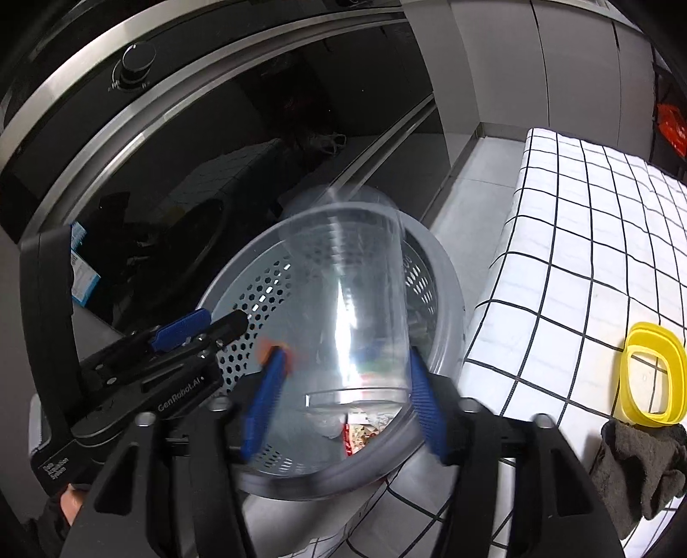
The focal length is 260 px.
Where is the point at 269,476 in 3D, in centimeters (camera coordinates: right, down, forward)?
(-4.7, 11.5, 13.2)

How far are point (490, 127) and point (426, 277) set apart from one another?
1.262 m

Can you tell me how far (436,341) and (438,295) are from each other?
3.0 centimetres

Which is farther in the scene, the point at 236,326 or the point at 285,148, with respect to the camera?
the point at 285,148

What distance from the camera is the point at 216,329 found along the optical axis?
0.507 feet

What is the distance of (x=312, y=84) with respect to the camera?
1.055 ft

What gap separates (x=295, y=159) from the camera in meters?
0.360

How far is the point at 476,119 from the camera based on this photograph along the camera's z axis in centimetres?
91.7

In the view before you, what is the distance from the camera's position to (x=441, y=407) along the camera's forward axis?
7.7cm

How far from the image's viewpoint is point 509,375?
0.133 meters

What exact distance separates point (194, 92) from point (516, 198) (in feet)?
1.241

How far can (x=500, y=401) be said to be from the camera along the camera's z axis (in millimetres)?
127

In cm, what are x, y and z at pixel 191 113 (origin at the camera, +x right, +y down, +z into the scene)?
(-18.2, -21.3, 21.8)

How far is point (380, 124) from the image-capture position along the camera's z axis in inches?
18.55

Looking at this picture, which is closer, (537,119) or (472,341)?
(472,341)

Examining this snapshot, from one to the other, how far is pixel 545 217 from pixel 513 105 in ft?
3.670

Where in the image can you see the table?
[579,257]

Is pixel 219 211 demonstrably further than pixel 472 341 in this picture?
Yes
